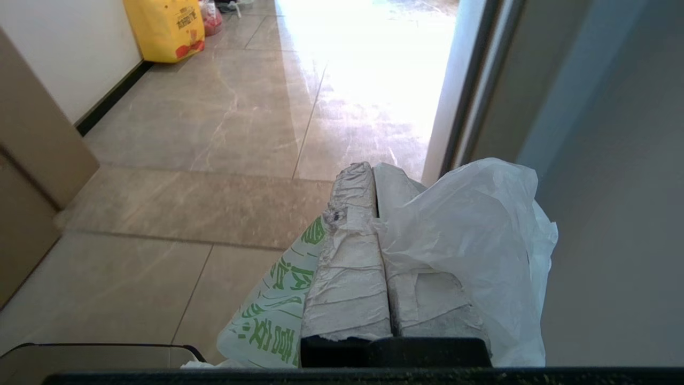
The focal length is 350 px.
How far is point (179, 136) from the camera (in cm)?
119.1
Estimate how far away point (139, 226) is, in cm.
92.7
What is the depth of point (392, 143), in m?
1.156
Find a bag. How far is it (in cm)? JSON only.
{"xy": [164, 20], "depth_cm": 138.1}
